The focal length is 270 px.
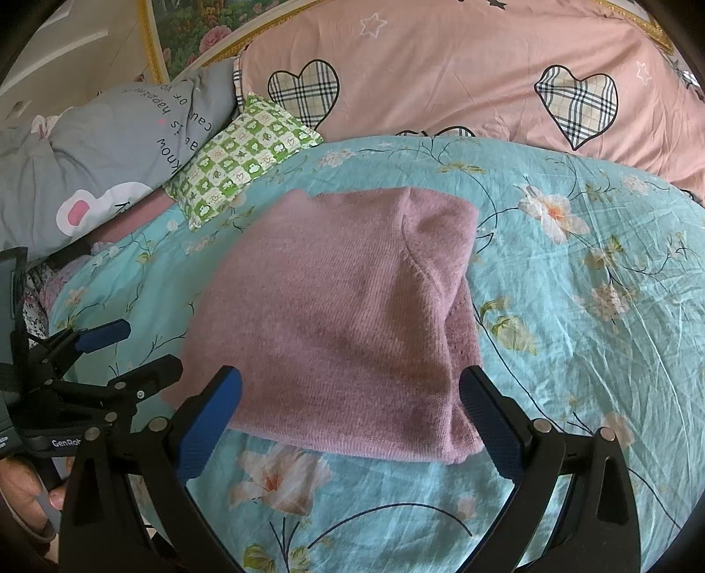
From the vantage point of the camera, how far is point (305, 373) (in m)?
0.15

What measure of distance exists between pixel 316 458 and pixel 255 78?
77.8 centimetres

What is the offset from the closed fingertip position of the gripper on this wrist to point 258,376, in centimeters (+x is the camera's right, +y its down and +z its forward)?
(-5.9, 1.8, 3.1)

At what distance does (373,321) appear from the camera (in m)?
0.15

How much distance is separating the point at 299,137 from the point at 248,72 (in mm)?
260

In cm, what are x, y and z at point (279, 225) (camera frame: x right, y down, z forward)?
(-6.8, -6.3, 25.2)

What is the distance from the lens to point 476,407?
0.09 m

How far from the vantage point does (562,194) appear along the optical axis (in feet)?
0.95

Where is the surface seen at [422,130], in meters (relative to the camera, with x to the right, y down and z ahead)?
(0.150, -0.331, 0.474)

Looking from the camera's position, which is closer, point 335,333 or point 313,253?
point 335,333

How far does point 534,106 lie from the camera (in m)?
0.33

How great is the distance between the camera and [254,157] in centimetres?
52.9

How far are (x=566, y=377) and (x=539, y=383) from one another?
0.03m

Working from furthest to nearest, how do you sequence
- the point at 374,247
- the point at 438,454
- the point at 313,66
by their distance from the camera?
the point at 313,66 > the point at 374,247 > the point at 438,454

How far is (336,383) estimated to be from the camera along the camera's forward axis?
15.0cm

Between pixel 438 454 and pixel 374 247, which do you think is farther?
pixel 374 247

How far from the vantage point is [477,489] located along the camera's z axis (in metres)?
0.11

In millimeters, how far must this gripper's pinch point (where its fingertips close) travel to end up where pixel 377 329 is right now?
27

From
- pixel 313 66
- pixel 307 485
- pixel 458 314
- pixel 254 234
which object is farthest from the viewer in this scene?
pixel 313 66

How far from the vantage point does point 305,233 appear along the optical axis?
9.10 inches

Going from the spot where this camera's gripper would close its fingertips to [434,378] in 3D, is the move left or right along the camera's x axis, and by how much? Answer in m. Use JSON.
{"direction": "right", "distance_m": 0.039}

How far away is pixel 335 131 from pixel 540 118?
0.45 metres

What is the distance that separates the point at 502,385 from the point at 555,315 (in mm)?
93

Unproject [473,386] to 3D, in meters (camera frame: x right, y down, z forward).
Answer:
(0.049, 0.038, 0.095)

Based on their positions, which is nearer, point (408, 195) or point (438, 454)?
point (438, 454)

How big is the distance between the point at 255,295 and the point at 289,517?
0.15 metres

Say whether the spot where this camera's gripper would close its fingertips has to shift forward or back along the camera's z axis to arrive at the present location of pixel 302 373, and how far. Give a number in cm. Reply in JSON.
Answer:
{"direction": "forward", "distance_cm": 2.7}
